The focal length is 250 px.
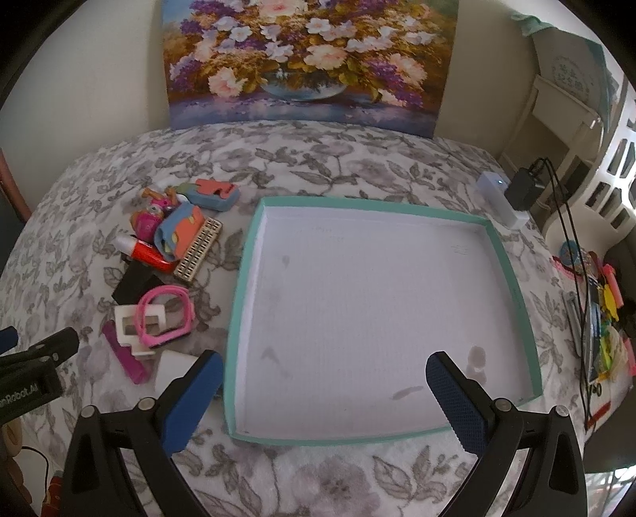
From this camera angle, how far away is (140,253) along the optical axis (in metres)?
0.195

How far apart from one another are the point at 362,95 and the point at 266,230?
353mm

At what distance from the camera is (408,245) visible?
0.262 metres

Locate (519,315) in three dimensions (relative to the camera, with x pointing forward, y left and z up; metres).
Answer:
(0.207, -0.222, -0.039)

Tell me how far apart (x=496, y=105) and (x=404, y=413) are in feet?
2.233

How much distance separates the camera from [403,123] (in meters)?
0.408

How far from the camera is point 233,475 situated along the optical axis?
140 millimetres

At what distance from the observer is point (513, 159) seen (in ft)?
1.435

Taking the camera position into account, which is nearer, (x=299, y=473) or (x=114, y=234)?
(x=299, y=473)

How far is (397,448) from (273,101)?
57.0 centimetres

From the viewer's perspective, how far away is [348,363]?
196 millimetres

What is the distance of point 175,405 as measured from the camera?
6.3 centimetres

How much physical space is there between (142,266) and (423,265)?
0.298 m

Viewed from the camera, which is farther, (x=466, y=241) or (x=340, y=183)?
(x=340, y=183)

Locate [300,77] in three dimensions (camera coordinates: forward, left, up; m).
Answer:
(0.347, 0.041, 0.387)

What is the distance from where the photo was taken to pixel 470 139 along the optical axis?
0.470 meters

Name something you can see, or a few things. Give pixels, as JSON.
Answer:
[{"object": "floral painting", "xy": [306, 64]}, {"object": "cream wall", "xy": [88, 72]}]

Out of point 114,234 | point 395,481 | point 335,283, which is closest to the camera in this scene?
point 395,481
